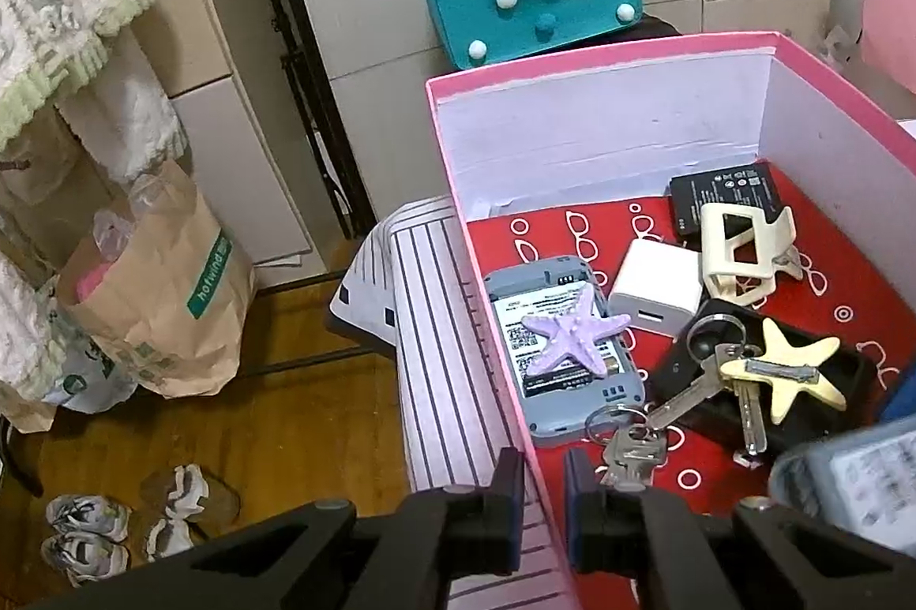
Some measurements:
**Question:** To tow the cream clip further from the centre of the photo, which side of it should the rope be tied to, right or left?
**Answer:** right

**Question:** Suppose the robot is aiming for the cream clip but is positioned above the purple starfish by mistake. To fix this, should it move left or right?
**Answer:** right

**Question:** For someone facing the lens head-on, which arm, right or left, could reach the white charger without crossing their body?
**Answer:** left

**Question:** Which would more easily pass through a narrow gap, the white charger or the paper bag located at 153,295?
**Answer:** the white charger

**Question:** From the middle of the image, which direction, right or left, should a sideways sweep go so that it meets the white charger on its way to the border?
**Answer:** right

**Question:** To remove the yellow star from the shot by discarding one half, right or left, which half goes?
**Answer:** right

